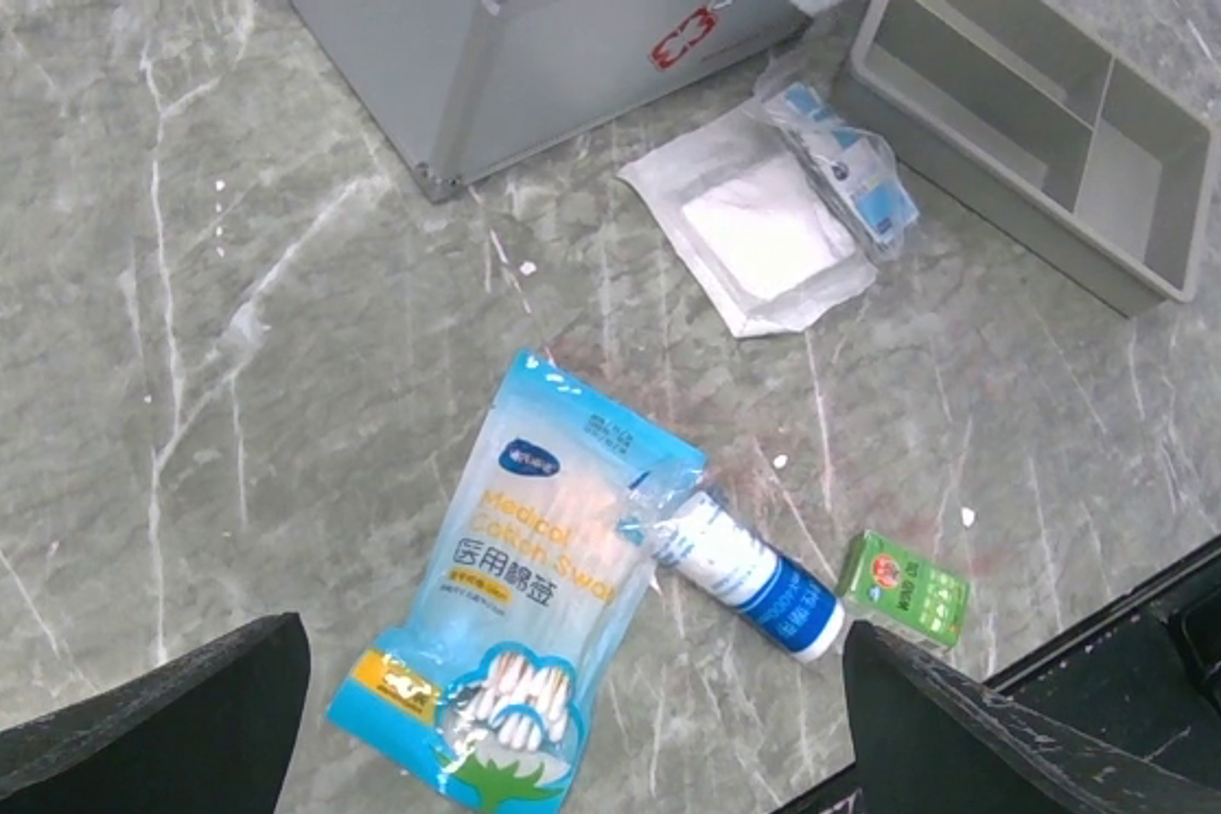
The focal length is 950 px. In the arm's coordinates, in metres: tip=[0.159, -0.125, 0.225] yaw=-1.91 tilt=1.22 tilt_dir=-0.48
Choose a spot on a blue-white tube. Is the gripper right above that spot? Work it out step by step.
Blue-white tube: at (718, 556)
Going straight down, the gripper lands at: (379, 746)
Error right in the picture ~ 0.122 m
Error up in the picture ~ 0.077 m
Picture right, in the arm's axes = (cos(yaw), sin(yaw)) = (cos(-1.91), sin(-1.91)) = (-0.333, -0.943)
Picture up, in the arm's axes = (-sin(yaw), cos(yaw)) = (0.943, -0.333)
Move = error right * picture right + error up * picture up = 0.122 * (-0.333, -0.943) + 0.077 * (0.943, -0.333) = (0.032, -0.141) m
Goal = tip + move = (0.159, -0.125) + (0.032, -0.141) = (0.191, -0.266) m
Distance to move = sqrt(0.032**2 + (-0.141)**2) = 0.145 m
Lined up (within 0.02 m)? 0.145 >= 0.02, so no
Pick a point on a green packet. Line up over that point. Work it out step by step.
Green packet: at (900, 589)
Going straight down, the gripper lands at: (379, 746)
Error right in the picture ~ 0.217 m
Error up in the picture ~ 0.076 m
Picture right, in the arm's axes = (cos(yaw), sin(yaw)) = (cos(-1.91), sin(-1.91)) = (-0.333, -0.943)
Picture up, in the arm's axes = (-sin(yaw), cos(yaw)) = (0.943, -0.333)
Move = error right * picture right + error up * picture up = 0.217 * (-0.333, -0.943) + 0.076 * (0.943, -0.333) = (-0.001, -0.230) m
Goal = tip + move = (0.159, -0.125) + (-0.001, -0.230) = (0.158, -0.355) m
Distance to move = sqrt((-0.001)**2 + (-0.230)**2) = 0.230 m
Already lined up (within 0.02 m)? 0.230 >= 0.02, so no
